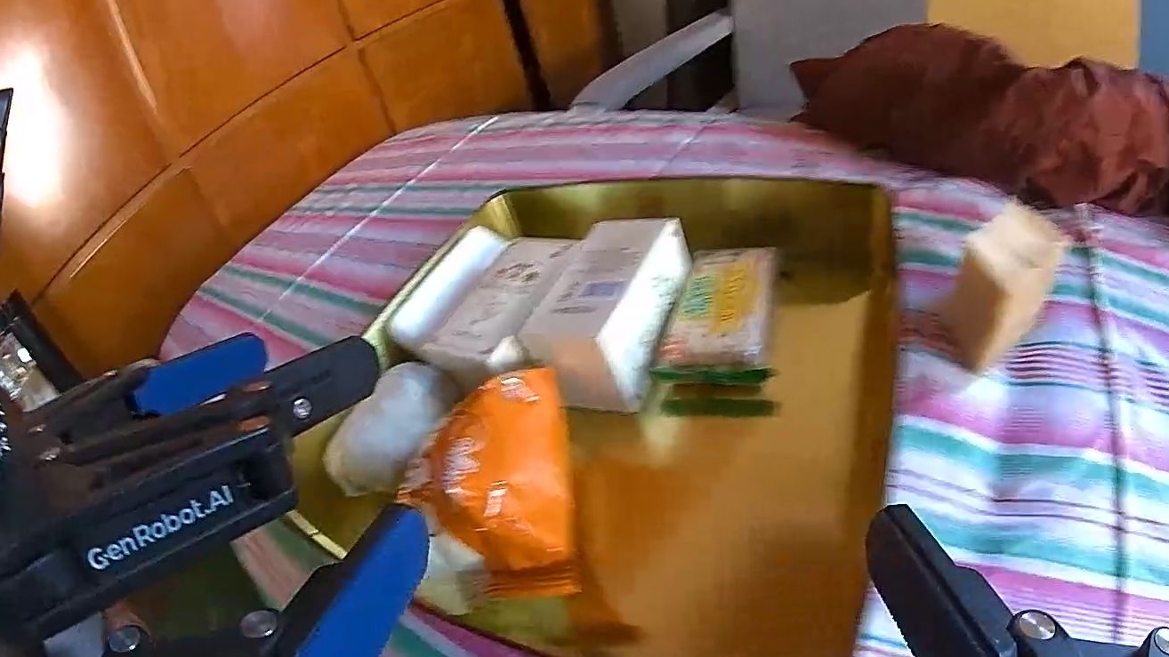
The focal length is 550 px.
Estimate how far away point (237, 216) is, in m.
0.691
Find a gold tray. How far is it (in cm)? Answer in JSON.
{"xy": [765, 607], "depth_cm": 19.2}
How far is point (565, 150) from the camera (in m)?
0.530
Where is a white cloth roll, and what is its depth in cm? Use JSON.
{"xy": [387, 429], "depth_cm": 24.4}
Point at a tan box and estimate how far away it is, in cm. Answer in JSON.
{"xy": [1001, 296], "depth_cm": 21.1}
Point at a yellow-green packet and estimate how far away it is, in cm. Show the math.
Pixel: (721, 314)
Opposite edges: (673, 310), (772, 318)
Size in pixels = √((772 - 673)² + (318 - 310)²) = 99 px
Real size ≈ 5.1 cm
Depth = focal length · real size / size in pixels = 550 · 5.1 / 99 = 28.3 cm
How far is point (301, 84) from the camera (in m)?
0.716
